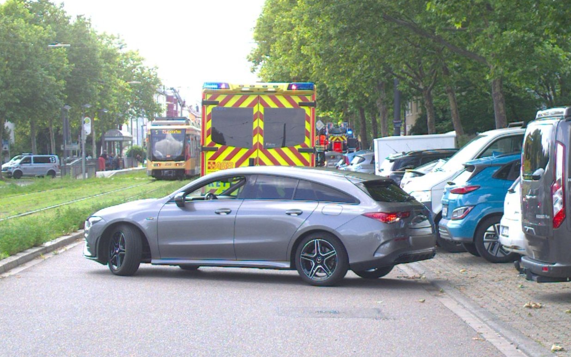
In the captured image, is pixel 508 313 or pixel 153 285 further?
pixel 153 285

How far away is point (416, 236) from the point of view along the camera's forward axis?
18.9m

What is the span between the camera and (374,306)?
16.7m

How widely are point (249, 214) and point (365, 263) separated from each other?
1.63 metres

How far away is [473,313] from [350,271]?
3.27 m

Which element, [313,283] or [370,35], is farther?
[370,35]

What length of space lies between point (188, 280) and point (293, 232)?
4.84 feet

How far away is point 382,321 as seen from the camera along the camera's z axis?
15.2m

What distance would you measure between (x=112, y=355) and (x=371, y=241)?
7.07 metres

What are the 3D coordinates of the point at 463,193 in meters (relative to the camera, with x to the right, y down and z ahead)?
(2.58, 0.21, 22.93)

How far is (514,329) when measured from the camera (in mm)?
14366

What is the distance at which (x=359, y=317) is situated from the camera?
1541cm

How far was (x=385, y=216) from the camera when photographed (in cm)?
1895

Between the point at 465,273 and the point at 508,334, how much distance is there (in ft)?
21.5

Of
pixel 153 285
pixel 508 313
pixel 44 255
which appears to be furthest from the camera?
pixel 44 255

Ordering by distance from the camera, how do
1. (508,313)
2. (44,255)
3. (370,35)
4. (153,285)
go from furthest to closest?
1. (370,35)
2. (44,255)
3. (153,285)
4. (508,313)

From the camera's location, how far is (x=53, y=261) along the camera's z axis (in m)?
22.6

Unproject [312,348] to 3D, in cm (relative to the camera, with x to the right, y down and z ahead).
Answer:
(22, 138, 1288)

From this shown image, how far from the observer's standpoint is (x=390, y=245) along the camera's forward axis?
18849mm

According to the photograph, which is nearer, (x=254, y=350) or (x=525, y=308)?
(x=254, y=350)

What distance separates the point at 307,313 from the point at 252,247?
383cm

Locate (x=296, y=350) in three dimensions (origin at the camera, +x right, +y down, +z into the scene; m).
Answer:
(0.09, 1.37, 12.70)

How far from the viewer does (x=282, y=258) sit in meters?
19.4
